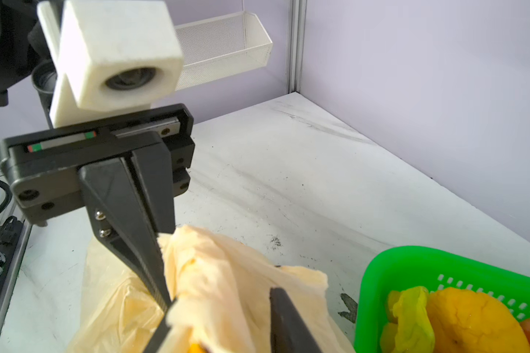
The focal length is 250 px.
Which way, and how far, should the hand shift sideways to be centered on the green basket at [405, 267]? Roughly is fine. Tell me briefly.
Answer: Something like 181 mm right.
Which way, and how far, should the hand shift sideways to be centered on the yellow fake fruit at [481, 350]? Roughly is fine. Tell me briefly.
Answer: Something like 184 mm right.
Report the distance the green basket lies ahead of the fingertips along the gripper's heading. Roughly is fine. Tell me briefly.
Answer: 113 mm from the fingertips.
What's the z-distance of the yellow fake fruit at [481, 350] from the camera? Roughly is fine. Answer in a sentence.
Answer: Its depth is about 178 mm.
